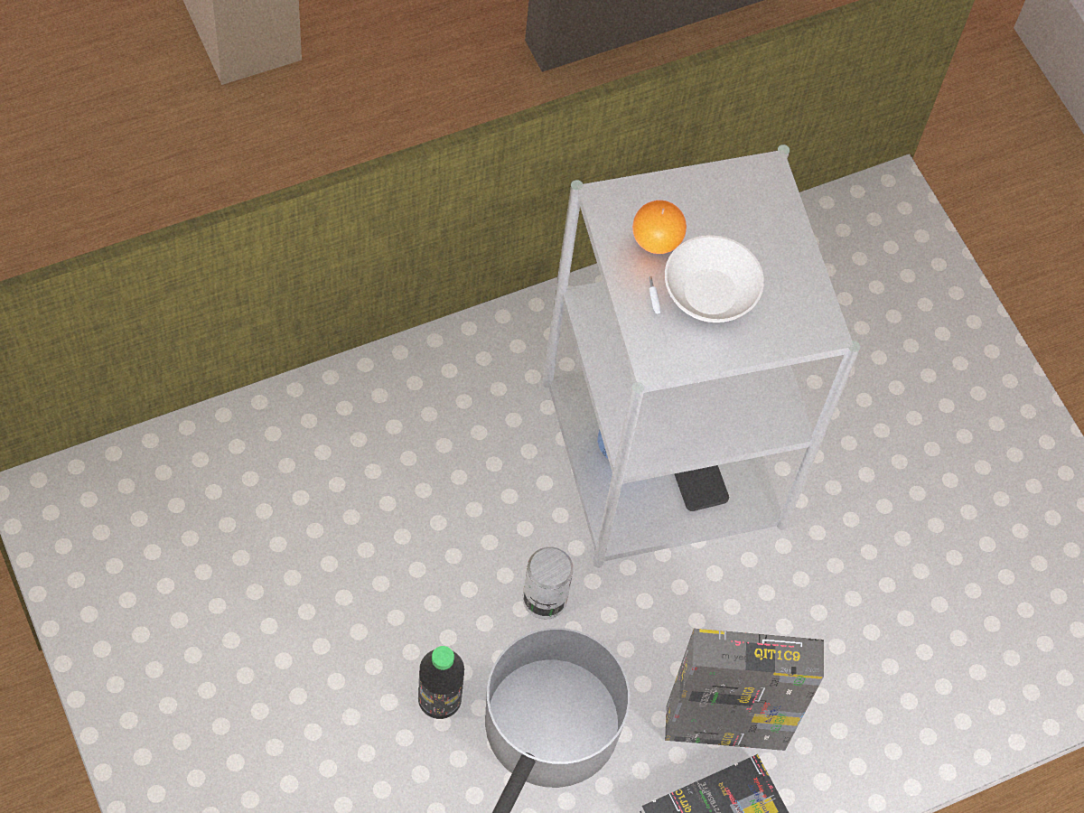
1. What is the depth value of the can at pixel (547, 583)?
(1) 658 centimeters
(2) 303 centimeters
2
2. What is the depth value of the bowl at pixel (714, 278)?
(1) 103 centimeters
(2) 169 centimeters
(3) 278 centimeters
3
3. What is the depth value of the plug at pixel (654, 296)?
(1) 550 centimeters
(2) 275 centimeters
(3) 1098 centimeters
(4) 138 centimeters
2
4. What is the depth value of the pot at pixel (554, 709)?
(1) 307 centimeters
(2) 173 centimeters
1
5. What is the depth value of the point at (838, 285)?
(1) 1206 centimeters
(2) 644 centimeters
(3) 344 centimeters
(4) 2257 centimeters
3
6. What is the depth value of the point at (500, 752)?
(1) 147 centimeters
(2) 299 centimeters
2
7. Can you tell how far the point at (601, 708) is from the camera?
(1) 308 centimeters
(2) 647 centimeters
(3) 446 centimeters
1
